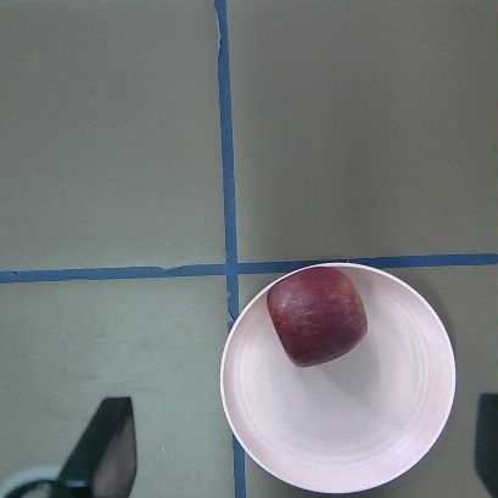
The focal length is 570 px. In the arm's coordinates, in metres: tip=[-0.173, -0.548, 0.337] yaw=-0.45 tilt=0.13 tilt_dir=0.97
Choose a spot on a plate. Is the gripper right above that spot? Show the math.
Plate: at (341, 426)
Going straight down, the gripper lands at: (280, 297)
Gap right in the picture: about 0.053 m
Gap up in the picture: about -0.124 m
Picture right, in the arm's axes = (cos(yaw), sin(yaw)) = (cos(-0.45), sin(-0.45)) = (0.900, -0.435)
Picture up, in the arm's axes = (-sin(yaw), cos(yaw)) = (0.435, 0.900)
Move = gap right * picture right + gap up * picture up = 0.053 * (0.900, -0.435) + (-0.124) * (0.435, 0.900) = (-0.006, -0.135) m
New position = tip + move = (-0.173, -0.548) + (-0.006, -0.135) = (-0.179, -0.683) m
Distance to move = sqrt((-0.006)^2 + (-0.135)^2) = 0.135 m
Lined up (within 0.02 m)? 0.135 >= 0.02, so no
